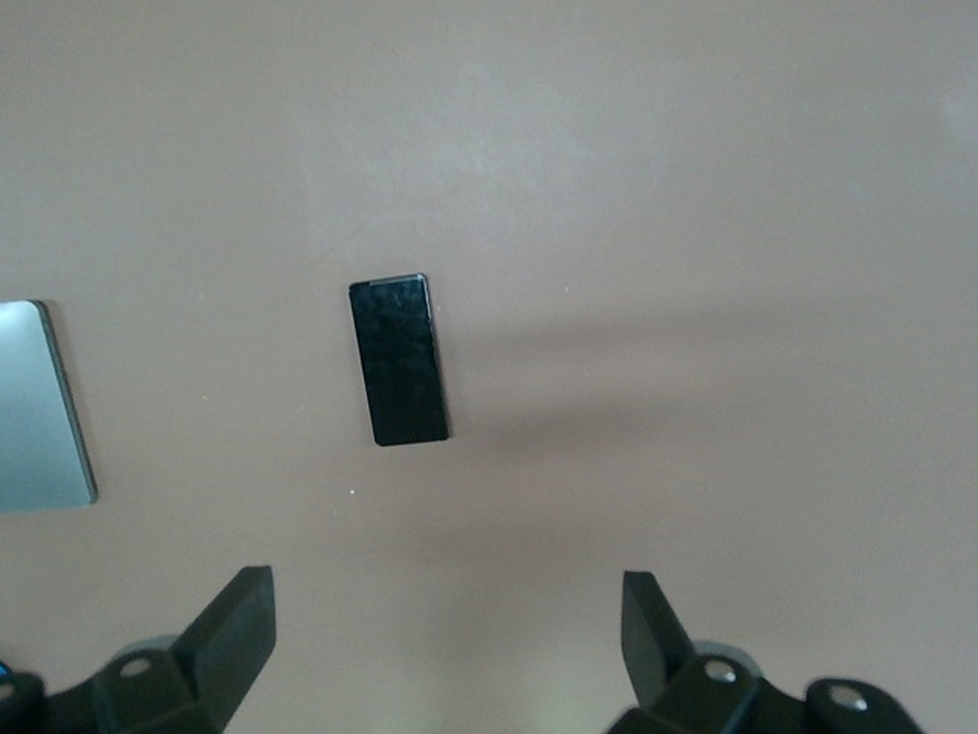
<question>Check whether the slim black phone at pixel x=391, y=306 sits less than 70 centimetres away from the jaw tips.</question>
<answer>Yes</answer>
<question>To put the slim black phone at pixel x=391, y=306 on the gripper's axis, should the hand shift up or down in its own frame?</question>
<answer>Up</answer>
